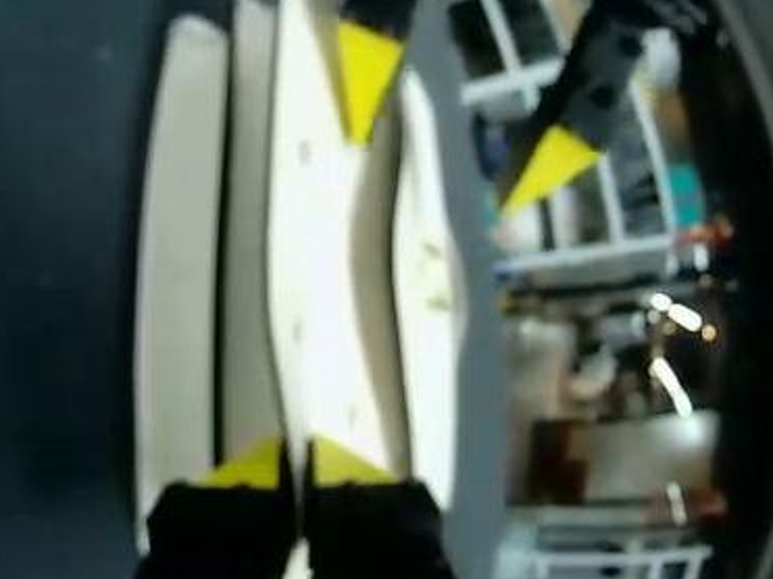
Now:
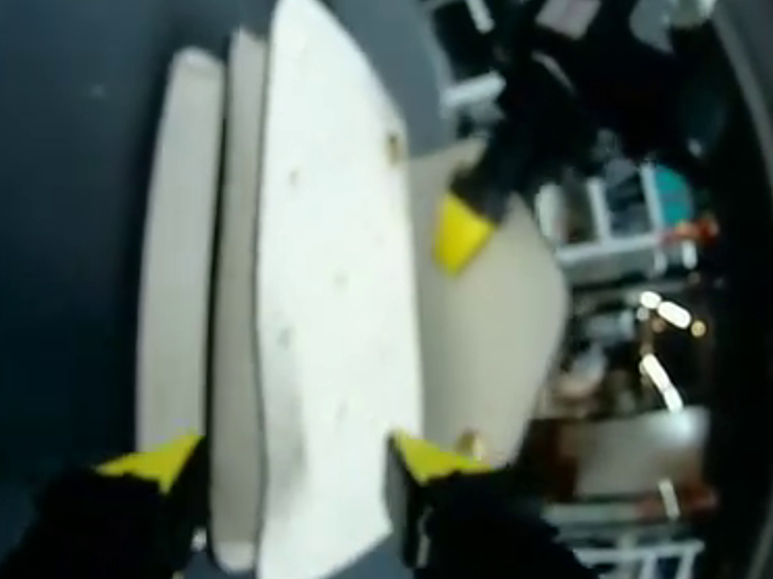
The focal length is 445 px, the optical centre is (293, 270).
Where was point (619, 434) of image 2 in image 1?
[629, 437]
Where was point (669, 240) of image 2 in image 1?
[682, 242]
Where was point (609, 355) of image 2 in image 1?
[619, 357]
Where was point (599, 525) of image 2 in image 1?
[606, 529]
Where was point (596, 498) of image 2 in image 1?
[604, 502]
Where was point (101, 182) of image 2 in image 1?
[97, 149]
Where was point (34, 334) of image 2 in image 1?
[16, 313]
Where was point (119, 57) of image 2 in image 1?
[123, 21]
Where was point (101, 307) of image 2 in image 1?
[93, 285]
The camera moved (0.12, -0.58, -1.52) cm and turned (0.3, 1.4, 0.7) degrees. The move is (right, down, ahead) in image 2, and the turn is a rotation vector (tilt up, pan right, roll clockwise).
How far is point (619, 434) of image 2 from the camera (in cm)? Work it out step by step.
Match in image 1: (629, 437)
Lens distortion: too large to triangulate
Depth ≈ 297.9 cm
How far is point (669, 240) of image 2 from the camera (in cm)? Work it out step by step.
Match in image 1: (682, 242)
Lens distortion: too large to triangulate
Depth ≈ 185.8 cm
